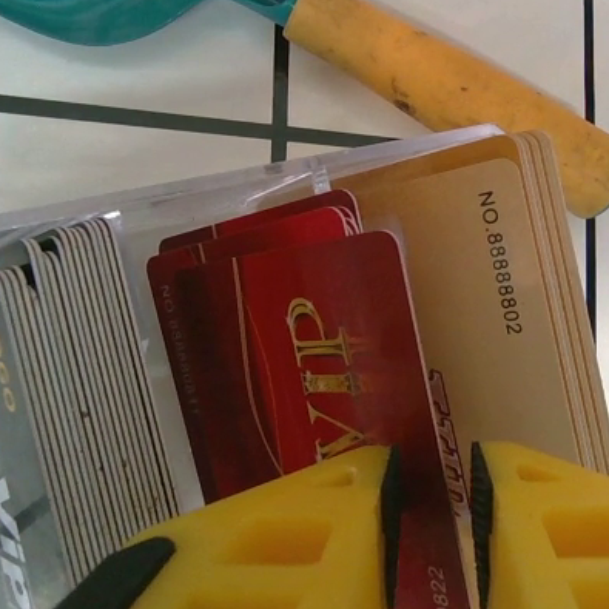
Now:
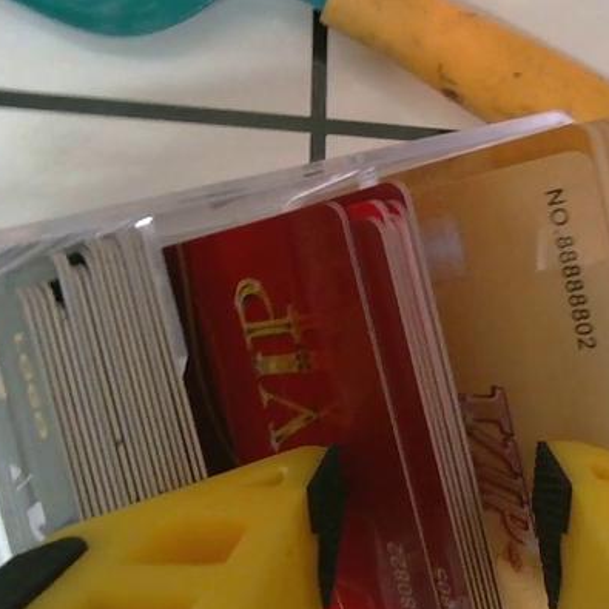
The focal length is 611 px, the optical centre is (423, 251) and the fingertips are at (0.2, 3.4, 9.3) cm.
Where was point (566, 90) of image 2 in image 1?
[508, 104]
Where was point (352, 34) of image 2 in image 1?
[312, 49]
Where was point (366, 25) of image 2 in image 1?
[325, 41]
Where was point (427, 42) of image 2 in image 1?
[382, 58]
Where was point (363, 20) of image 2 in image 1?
[322, 36]
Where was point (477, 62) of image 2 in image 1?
[427, 77]
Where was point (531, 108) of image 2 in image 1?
[475, 120]
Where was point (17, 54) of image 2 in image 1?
out of view
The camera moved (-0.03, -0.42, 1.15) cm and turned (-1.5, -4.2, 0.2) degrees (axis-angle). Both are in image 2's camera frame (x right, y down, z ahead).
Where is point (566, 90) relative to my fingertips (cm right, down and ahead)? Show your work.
Same point in image 1: (508, 104)
Lens distortion: small
With the camera's turn undone = (508, 104) rotated by (1.5, 4.2, -0.2) degrees = (554, 85)
Parallax in x = 554 − 566 = -12 px
Pixels from centre = 554 − 423 = 131 px
Depth = (focal length × move right − pixels from centre × move ahead) ÷ parallax = (611 × (-0.03) − 131 × 1.15) ÷ (-12) = (-18.33 − 150.65) ÷ (-12) = -168.98 ÷ (-12) = 14.1 cm
Right of the camera = (x − centre x) × depth ÷ focal length = (566 − 423) × 14.1 ÷ 611 = 3.3 cm
Down from the camera = (y − centre y) × depth ÷ focal length = (90 − 251) × 14.1 ÷ 611 = -3.7 cm
From the fingertips = (right, down, depth) − fingertips = (3.3, -3.7, 14.1) − (0.2, 3.4, 9.3) = (3.1, -7.1, 4.8) cm
Would closing now pinch that exact spot? no
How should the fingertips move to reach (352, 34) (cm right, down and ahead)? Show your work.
Same point in image 1: (312, 49)
Lens distortion: small
With the camera's turn undone = (312, 49) rotated by (1.5, 4.2, -0.2) degrees = (356, 34)
Parallax in x = 356 − 352 = 4 px, too small to triangulate
Depth by eye ≈ 13.9 cm
Right of the camera = (x − centre x) × depth ÷ focal length = (352 − 423) × 13.9 ÷ 611 = -1.6 cm
Down from the camera = (y − centre y) × depth ÷ focal length = (34 − 251) × 13.9 ÷ 611 = -4.9 cm
From the fingertips = (right, down, depth) − fingertips = (-1.6, -4.9, 13.9) − (0.2, 3.4, 9.3) = (-1.8, -8.3, 4.6) cm
Would closing now pinch that exact spot? no
